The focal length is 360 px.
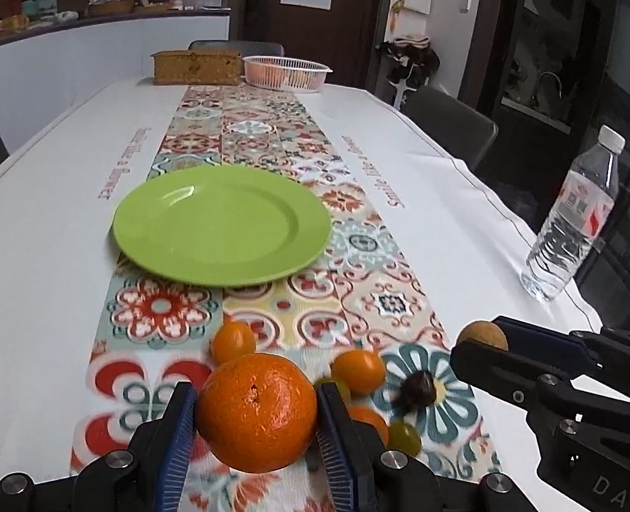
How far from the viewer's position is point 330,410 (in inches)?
3.84

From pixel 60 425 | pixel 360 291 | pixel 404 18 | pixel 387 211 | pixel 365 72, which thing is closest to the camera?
pixel 60 425

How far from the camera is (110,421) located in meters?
0.18

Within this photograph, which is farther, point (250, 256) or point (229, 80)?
point (229, 80)

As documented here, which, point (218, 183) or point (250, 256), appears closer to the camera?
point (250, 256)

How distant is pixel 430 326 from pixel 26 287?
0.37 metres

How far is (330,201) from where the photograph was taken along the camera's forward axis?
0.45 m

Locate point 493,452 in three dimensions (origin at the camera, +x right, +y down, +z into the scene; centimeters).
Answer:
(13.9, 13.7, 21.8)

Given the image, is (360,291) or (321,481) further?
(360,291)

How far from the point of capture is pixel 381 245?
0.40 metres

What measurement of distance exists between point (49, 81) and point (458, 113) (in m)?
1.70

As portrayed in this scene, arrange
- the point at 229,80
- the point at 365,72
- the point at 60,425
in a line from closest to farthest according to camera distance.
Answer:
the point at 60,425, the point at 229,80, the point at 365,72

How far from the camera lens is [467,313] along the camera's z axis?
33.5 cm

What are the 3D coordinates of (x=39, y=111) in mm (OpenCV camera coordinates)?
(-1185, -704, 1191)

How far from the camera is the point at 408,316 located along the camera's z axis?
314 millimetres

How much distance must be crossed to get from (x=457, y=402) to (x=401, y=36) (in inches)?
92.68

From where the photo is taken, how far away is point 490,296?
1.200 ft

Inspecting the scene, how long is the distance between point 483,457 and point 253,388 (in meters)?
0.21

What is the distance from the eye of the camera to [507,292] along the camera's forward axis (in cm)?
38.2

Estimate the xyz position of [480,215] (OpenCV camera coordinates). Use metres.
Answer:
(0.263, -0.068, 0.530)

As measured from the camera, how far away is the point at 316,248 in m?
0.33

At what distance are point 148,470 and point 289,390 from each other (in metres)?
0.05

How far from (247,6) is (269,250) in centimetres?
227.6
